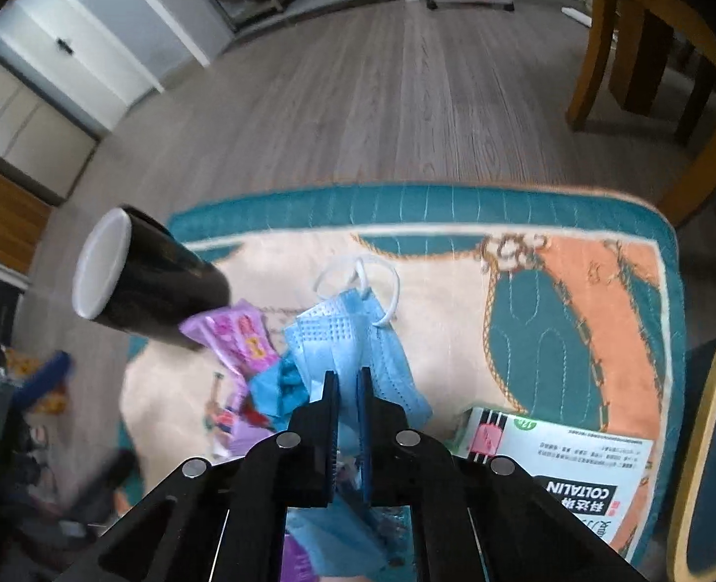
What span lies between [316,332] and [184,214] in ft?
0.878

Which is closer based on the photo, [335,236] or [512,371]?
[512,371]

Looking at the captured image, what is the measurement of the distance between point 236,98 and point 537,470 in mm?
1171

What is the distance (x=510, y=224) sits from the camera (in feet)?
0.623

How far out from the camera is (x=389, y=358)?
0.137 m

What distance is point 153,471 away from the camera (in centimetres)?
20.9

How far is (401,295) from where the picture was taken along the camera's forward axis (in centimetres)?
20.1

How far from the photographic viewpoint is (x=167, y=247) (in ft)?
0.604

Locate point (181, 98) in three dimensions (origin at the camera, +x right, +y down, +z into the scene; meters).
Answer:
(-0.847, -0.956, 1.090)

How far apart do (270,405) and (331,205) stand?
0.159 meters

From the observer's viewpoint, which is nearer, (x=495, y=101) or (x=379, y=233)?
(x=379, y=233)

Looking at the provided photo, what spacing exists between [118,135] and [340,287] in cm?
221.9

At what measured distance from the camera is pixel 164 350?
0.248 m

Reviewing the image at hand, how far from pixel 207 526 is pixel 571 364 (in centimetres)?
19.7

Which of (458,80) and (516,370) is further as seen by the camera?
(458,80)

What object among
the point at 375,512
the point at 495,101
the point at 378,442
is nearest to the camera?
the point at 378,442

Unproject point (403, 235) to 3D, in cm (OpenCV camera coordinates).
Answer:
(3.2, -4.0, 21.3)

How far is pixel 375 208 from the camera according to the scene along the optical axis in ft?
0.737

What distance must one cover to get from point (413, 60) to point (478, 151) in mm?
404

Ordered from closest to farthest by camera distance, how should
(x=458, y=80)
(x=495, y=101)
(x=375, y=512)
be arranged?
(x=375, y=512) → (x=495, y=101) → (x=458, y=80)

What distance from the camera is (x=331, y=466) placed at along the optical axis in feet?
0.226

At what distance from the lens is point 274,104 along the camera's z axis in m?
0.741

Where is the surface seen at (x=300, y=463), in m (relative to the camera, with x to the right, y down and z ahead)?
(-0.015, 0.044, 0.069)
